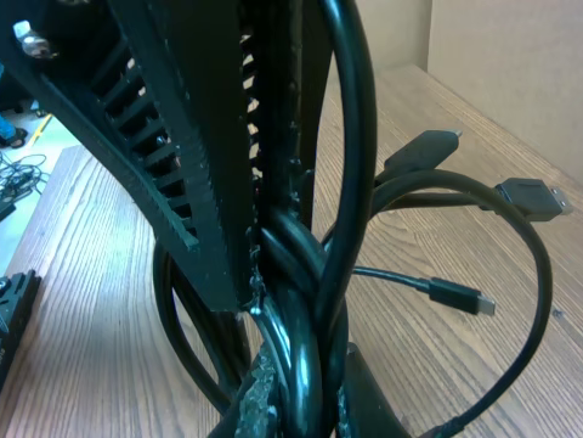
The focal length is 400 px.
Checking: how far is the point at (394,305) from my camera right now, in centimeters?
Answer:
It's 42.8 cm away.
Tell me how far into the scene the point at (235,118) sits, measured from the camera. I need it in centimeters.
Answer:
About 6.4 cm.
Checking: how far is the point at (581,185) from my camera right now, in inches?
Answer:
About 20.2 in from the camera.
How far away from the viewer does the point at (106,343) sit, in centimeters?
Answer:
Roughly 46.2 cm from the viewpoint.
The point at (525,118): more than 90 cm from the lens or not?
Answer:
No.
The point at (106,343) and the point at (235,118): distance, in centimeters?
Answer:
I'd say 47.1 cm.
